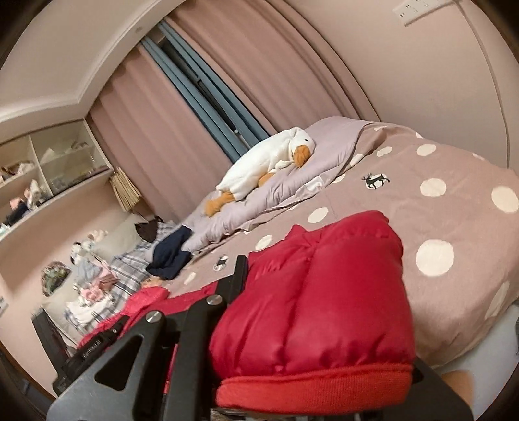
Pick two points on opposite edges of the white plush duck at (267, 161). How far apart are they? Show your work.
True size: about 55.8 cm
Edges: (217, 190), (310, 137)
Size in pixels = sqrt((310 - 217)^2 + (190 - 137)^2) = 107 px
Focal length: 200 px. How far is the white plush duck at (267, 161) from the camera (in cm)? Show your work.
Depth = focal length * true size / size in pixels = 200 * 55.8 / 107 = 104.3 cm
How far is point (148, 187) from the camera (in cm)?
179.6
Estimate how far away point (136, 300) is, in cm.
69.3
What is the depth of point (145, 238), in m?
1.49
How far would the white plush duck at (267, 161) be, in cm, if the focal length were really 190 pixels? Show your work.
Depth = focal length * true size / size in pixels = 190 * 55.8 / 107 = 99.1 cm
